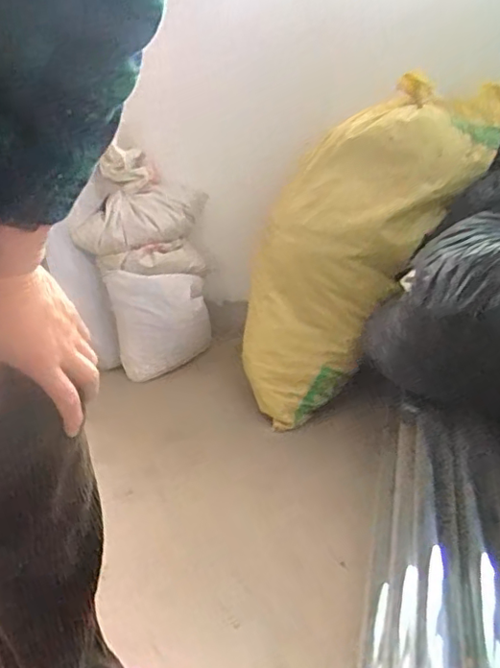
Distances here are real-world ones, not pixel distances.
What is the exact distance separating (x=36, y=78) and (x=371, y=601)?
0.77 meters

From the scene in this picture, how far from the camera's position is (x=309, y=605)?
863 millimetres

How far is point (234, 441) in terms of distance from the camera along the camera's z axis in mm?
1388

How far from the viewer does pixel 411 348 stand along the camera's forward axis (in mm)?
1046

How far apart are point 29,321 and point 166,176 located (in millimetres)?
1576

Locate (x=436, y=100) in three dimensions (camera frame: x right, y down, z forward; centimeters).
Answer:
(43.7, -54.9, 135.4)

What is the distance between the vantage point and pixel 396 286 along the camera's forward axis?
1272 mm

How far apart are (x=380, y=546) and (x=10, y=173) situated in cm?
78.8

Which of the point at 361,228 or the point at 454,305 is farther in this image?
the point at 361,228

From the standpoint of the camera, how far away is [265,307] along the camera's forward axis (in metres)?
1.42

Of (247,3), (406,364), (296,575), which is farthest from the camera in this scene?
(247,3)

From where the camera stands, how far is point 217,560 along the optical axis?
38.84 inches

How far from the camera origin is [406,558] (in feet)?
2.73

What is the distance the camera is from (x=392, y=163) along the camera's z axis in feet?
4.17

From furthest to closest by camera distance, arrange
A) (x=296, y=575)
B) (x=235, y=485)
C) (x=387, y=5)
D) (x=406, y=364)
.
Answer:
(x=387, y=5) → (x=235, y=485) → (x=406, y=364) → (x=296, y=575)

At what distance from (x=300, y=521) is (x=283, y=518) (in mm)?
35

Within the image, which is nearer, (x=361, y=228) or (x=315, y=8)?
(x=361, y=228)

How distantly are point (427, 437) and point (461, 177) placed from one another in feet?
1.90

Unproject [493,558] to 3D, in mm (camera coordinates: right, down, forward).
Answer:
(338, 311, 786)

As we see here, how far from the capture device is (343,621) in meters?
0.81

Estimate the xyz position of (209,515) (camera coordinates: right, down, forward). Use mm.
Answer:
(-79, 356, 1103)

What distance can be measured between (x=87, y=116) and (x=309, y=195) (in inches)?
40.42

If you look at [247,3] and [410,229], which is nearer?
[410,229]
